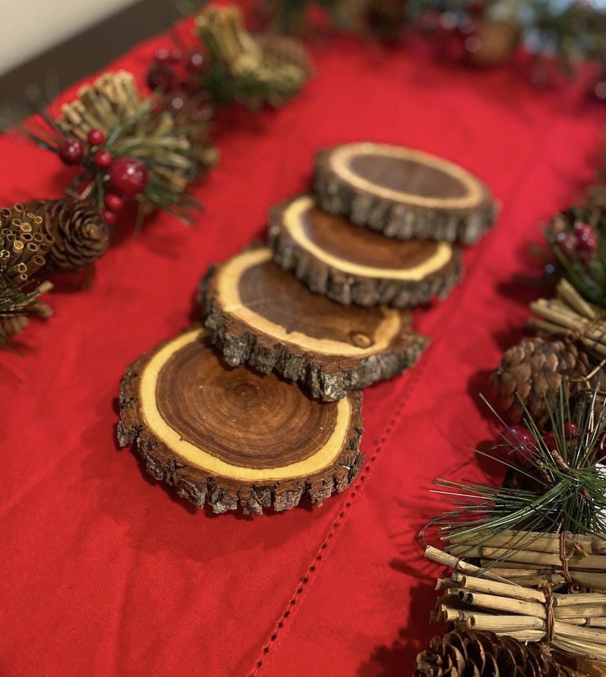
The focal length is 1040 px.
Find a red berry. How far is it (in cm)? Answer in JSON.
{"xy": [519, 445], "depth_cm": 44.7}
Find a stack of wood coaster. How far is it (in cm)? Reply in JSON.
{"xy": [303, 333], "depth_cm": 47.7}
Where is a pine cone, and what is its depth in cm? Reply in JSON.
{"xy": [538, 376], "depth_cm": 47.4}
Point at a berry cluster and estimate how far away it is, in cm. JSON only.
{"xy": [110, 169], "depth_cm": 49.7}
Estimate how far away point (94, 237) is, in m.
0.47
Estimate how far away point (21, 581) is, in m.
0.42
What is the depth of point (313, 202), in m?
0.56
